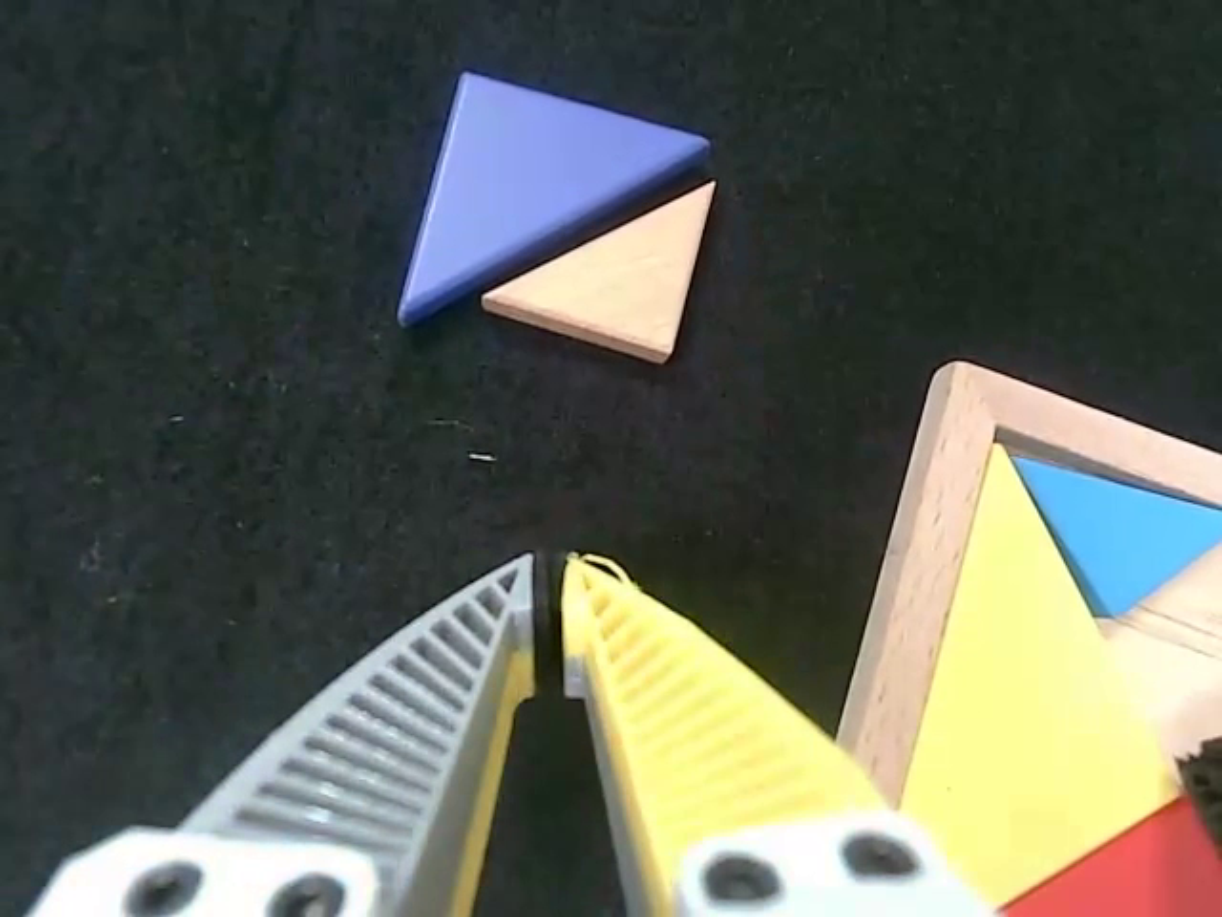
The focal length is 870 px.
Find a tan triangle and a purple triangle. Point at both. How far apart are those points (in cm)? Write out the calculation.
Tan triangle: at (611, 277), depth ≈ 16.1 cm
Purple triangle: at (526, 182), depth ≈ 16.2 cm
Difference across the image ≈ 2.4 cm
Depth difference = 16.2 − 16.1 = 0.1 cm
Straight-line distance = √(difference across the image² + depth difference²) = √(2.4² + 0.1²) = 2.4 cm
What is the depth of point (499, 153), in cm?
16.2
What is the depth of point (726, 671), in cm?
10.4
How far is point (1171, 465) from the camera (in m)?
0.17
